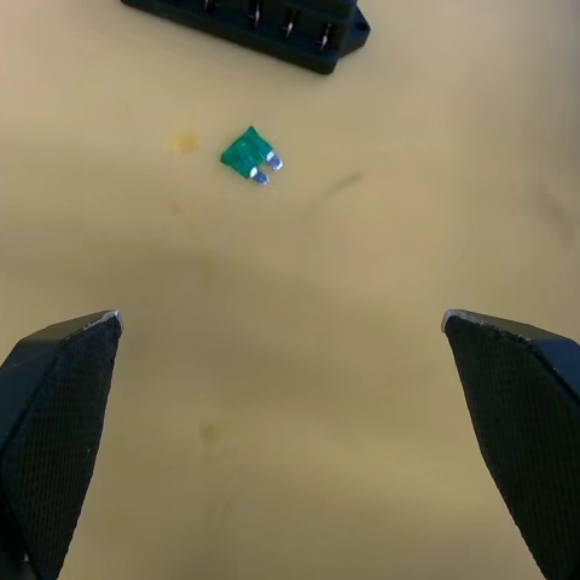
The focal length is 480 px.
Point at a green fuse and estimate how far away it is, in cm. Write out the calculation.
Position in the image: (250, 155)
Endpoints: (234, 141), (267, 174)
Size in the image = sqrt((267 - 234)**2 + (174 - 141)**2) = 47 px
Physical size ~ 1.8 cm
Distance = focal length * physical size / size in the image = 480 * 1.8 / 47 = 18.4 cm
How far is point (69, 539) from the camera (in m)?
0.074
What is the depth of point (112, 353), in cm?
9.8
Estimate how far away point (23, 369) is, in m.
0.069
